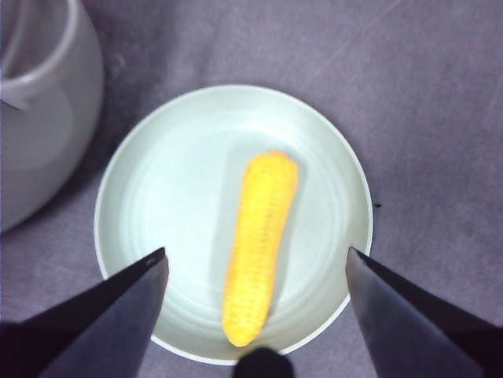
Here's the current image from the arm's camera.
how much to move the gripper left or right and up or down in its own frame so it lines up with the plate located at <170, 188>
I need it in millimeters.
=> Go 70 millimeters left and 30 millimeters down.
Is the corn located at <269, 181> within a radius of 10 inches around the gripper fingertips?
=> Yes.
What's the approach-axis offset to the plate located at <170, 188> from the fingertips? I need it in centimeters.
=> The plate located at <170, 188> is 14.8 centimeters ahead.
